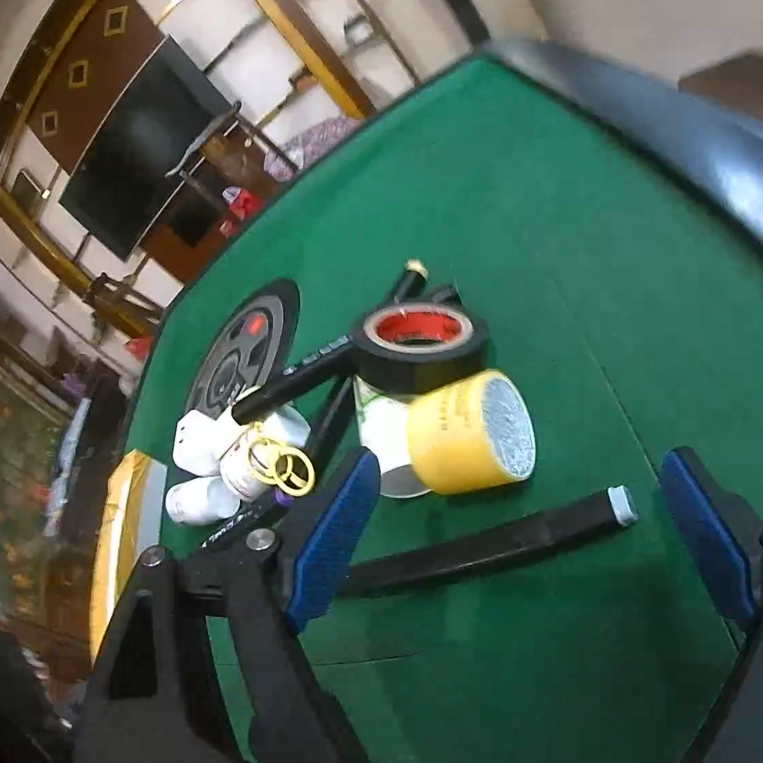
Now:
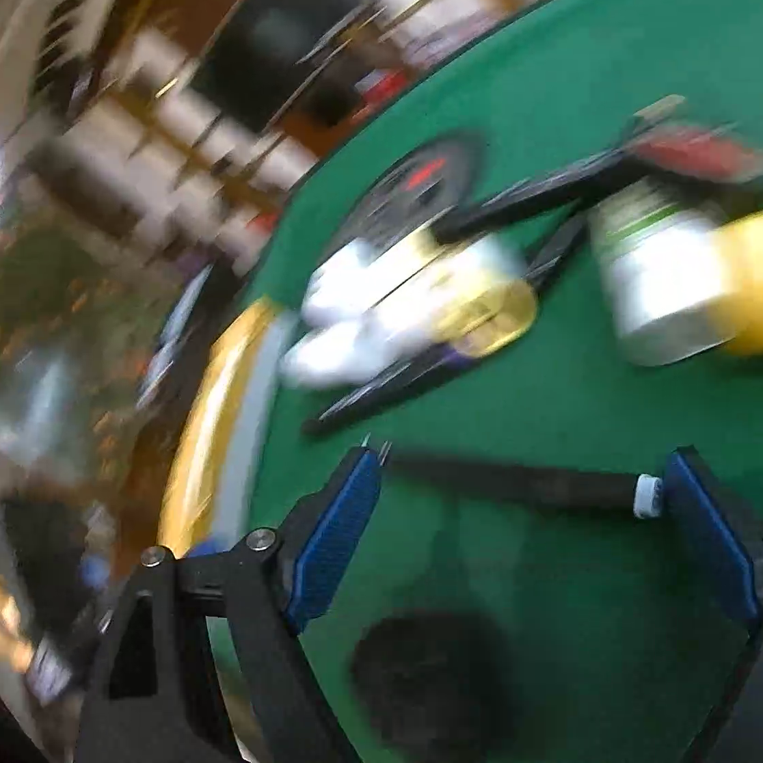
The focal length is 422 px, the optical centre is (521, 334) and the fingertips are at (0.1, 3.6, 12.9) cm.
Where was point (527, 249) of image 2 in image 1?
[310, 416]
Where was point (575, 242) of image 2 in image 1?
[341, 407]
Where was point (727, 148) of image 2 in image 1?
[438, 319]
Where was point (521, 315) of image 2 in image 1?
[305, 476]
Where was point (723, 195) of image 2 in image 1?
[414, 373]
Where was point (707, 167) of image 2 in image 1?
[413, 344]
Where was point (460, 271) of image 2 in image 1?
[266, 436]
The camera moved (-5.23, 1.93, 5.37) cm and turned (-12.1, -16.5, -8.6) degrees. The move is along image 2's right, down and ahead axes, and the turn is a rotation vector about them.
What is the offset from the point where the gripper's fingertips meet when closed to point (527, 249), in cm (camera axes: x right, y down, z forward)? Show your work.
Match in image 1: (310, 416)
Lens distortion: too large to triangulate
Estimated depth: about 19.5 cm
Right of the camera = (x - centre x) * depth / focal length = (527 - 521) * 19.5 / 422 = 0.3 cm
Down from the camera = (y - centre y) * depth / focal length = (249 - 334) * 19.5 / 422 = -3.9 cm
Offset = (right, down, depth) - fingertips = (0.3, -3.9, 19.5) - (0.1, 3.6, 12.9) = (0.2, -7.5, 6.6) cm
Is that point where the fingertips would close? no
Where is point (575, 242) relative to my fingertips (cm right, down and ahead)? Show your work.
Match in image 1: (341, 407)
Lens distortion: too large to triangulate
Estimated depth: about 18.2 cm
Right of the camera: about 2.4 cm
Down from the camera: about -4.1 cm
Offset = (right, down, depth) - fingertips = (2.4, -4.1, 18.2) - (0.1, 3.6, 12.9) = (2.3, -7.7, 5.3) cm
Is that point where the fingertips would close? no
